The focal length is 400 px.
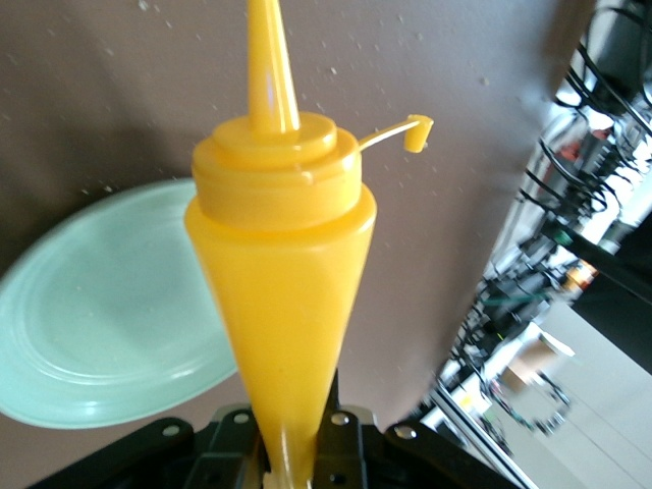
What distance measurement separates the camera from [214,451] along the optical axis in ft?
0.328

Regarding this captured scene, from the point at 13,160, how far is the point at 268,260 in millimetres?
156

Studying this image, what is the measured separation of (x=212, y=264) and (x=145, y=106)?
0.142 m

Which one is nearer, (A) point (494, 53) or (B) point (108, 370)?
(B) point (108, 370)

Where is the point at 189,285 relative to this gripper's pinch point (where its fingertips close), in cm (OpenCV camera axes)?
(-8.4, -3.3, 10.5)

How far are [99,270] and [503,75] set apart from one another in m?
0.363

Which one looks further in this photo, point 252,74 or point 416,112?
point 416,112

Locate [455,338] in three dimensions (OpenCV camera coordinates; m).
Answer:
(0.289, 0.211, 0.894)

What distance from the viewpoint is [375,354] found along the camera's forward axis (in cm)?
61.4

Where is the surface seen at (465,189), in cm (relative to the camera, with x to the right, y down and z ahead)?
(15.7, -6.5, 45.3)

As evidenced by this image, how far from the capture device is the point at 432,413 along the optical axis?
1258 millimetres

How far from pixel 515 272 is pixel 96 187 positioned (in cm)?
76.6

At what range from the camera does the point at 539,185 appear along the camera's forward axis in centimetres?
57.5

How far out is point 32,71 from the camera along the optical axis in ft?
0.503

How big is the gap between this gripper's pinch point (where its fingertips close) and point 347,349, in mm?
378

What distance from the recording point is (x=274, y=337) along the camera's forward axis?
0.291 ft

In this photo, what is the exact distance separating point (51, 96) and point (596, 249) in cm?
78.1

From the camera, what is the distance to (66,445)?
301 millimetres

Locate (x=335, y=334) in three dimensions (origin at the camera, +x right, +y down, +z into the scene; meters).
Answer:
(0.002, 0.022, 0.099)

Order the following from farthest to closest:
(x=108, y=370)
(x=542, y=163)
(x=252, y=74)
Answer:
1. (x=542, y=163)
2. (x=108, y=370)
3. (x=252, y=74)

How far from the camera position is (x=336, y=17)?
22.0 centimetres

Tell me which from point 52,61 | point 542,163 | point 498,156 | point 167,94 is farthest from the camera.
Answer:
point 542,163

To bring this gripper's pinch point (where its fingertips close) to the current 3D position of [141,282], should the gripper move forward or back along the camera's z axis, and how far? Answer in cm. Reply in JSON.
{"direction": "forward", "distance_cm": 7.9}

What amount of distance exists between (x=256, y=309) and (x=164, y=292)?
199 mm

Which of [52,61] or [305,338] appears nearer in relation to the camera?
[305,338]

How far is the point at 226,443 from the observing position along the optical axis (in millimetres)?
106

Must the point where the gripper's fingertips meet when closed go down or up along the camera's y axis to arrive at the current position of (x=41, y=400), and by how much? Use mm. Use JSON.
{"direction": "down", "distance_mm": 33}
